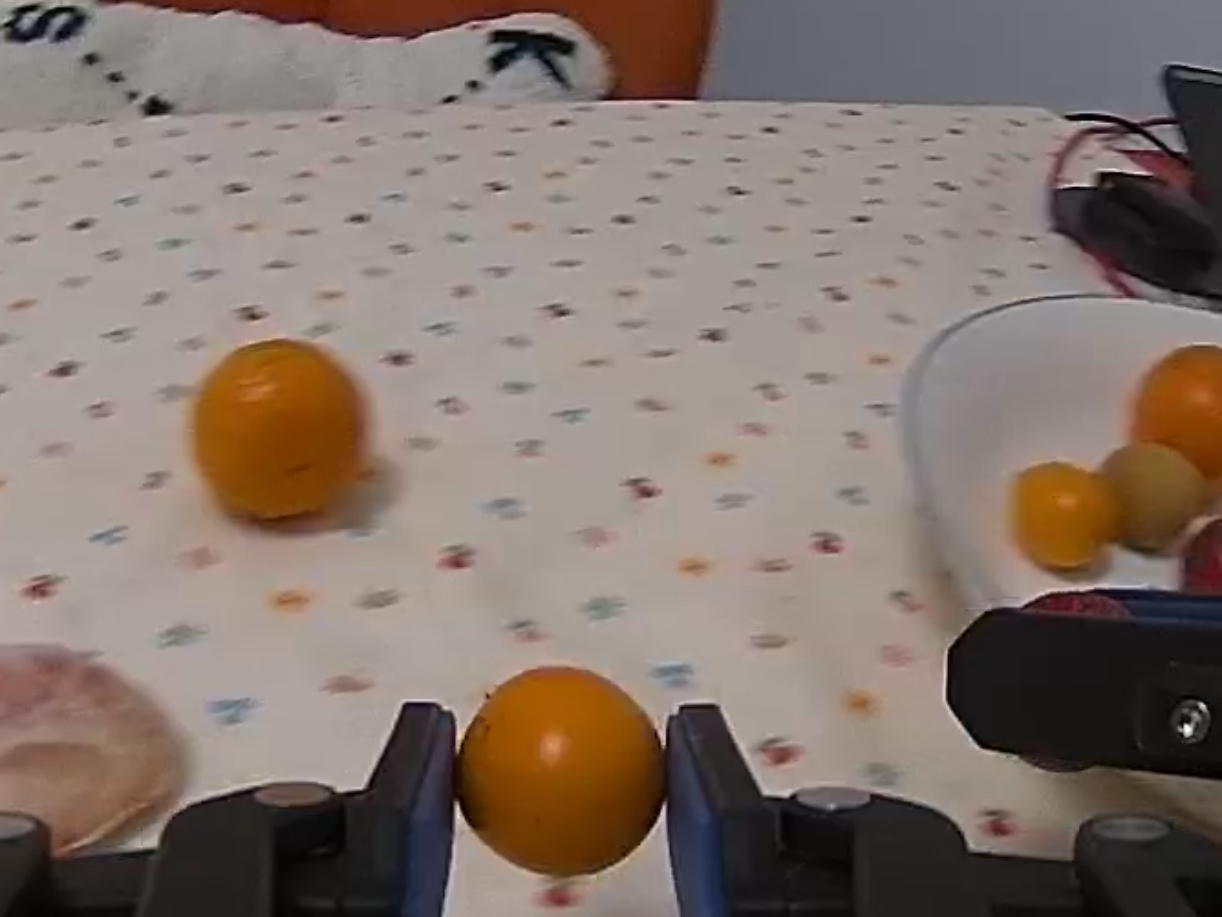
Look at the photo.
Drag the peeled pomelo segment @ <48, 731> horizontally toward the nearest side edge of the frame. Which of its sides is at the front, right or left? left
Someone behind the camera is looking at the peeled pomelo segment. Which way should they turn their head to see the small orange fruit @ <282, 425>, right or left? right
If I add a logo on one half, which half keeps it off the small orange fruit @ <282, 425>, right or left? right
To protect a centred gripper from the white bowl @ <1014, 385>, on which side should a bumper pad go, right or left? right
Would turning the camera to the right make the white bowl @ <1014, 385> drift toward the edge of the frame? no
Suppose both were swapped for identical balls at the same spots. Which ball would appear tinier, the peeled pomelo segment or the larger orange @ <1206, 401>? the larger orange
